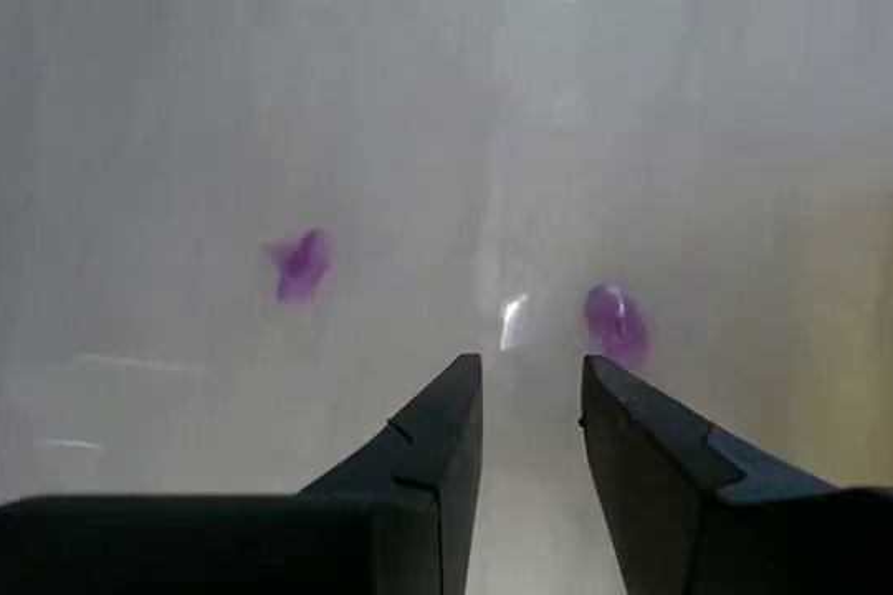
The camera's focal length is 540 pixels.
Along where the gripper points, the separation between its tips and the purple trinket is 42 millimetres.
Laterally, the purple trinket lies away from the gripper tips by 24 millimetres right.
